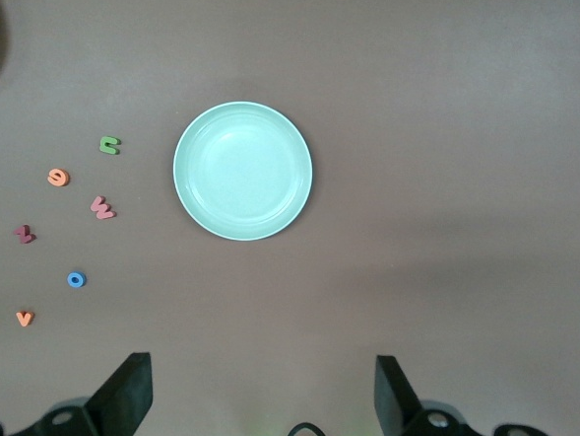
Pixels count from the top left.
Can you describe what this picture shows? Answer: A pale turquoise plate sits on a plain grey surface with several small colourful letter-shaped pieces to its left, and black gripper fingers show at the bottom edge.
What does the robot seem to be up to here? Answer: Possibly picking up the small letters and putting them on the plate
Estimate the camera's range to the pale green plate at 242,171. Measure in mm. A rough figure will do. Answer: 568 millimeters
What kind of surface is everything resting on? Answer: A plain, smooth grey surface
How far away does the spot at 343,431 sit from the point where this was shot? Measure in mm. A rough figure will do. Answer: 674 millimeters
